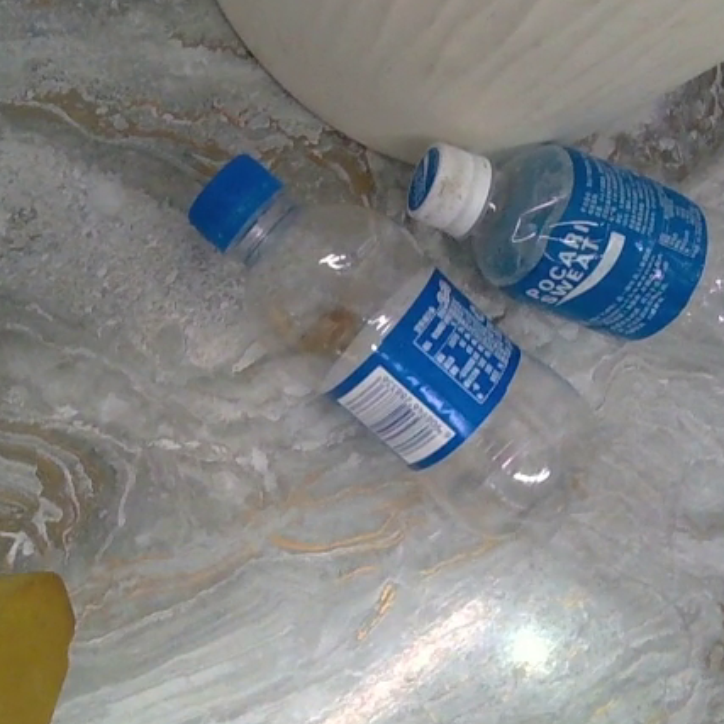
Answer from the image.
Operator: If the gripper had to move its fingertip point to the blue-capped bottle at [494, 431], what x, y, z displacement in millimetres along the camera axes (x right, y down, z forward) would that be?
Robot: 34, -10, 128
